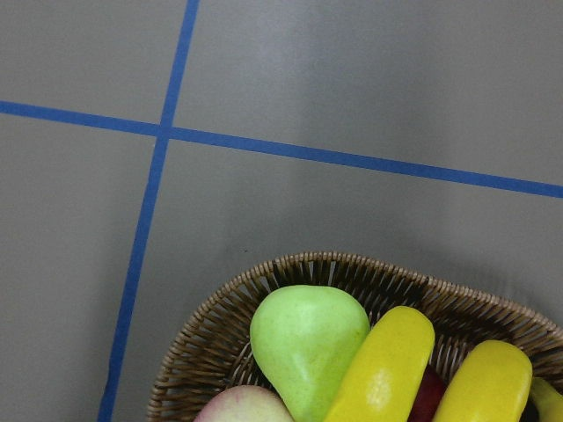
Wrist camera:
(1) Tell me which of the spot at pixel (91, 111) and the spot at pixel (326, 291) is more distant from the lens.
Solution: spot at pixel (91, 111)
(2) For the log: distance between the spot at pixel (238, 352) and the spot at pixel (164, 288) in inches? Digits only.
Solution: 3.0
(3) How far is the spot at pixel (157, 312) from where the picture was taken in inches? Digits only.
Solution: 12.2
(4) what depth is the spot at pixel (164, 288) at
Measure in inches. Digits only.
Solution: 12.2
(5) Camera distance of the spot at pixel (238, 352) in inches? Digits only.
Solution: 11.7
